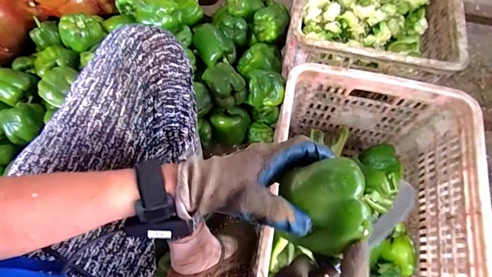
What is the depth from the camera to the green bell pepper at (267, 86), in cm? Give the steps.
Edge pixels: (248, 87), (284, 87)
Physical size across the view ≈ 8.6 cm
Size in the image = 284 − 248 = 36 px
Focal length ≈ 320 px
Depth = focal length × physical size ÷ size in the image = 320 × 8.6 ÷ 36 = 76.4 cm
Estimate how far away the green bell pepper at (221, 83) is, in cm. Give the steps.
Edge pixels: (215, 65), (238, 105)
Physical size across the view ≈ 10.7 cm
Size in the image = √((238 − 215)² + (105 − 65)²) = 46 px
Depth = focal length × physical size ÷ size in the image = 320 × 10.7 ÷ 46 = 74.4 cm
